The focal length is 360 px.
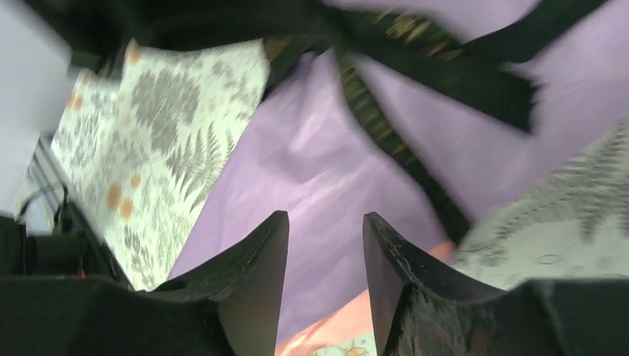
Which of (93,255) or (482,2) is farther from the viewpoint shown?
(93,255)

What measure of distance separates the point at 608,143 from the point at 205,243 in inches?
11.01

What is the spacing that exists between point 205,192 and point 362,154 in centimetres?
22.1

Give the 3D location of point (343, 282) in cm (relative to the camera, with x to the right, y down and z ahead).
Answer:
(1.7, 6.0, 20.6)

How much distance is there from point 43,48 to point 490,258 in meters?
0.74

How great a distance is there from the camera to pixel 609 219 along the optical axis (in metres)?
0.19

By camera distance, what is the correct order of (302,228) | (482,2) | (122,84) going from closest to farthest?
(482,2) → (302,228) → (122,84)

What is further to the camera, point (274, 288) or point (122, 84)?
point (122, 84)

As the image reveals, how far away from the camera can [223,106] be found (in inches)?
15.42

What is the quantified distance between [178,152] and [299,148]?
0.752ft

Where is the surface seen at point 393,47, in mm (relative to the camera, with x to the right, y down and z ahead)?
(34, -57, 155)

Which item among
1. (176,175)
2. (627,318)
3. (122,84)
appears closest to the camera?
(627,318)

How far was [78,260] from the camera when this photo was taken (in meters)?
0.49

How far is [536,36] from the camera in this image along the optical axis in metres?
0.15

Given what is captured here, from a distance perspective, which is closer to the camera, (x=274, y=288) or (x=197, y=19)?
(x=274, y=288)

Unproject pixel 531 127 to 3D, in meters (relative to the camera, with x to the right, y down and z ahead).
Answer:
(0.096, -0.022, 0.154)

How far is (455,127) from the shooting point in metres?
0.18

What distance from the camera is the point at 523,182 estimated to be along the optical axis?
154 mm

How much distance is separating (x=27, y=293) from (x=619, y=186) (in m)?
0.25

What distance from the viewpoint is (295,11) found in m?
0.15

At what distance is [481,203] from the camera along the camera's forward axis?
0.538 ft

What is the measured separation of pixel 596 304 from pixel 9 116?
32.70 inches

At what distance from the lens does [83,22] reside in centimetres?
12.5
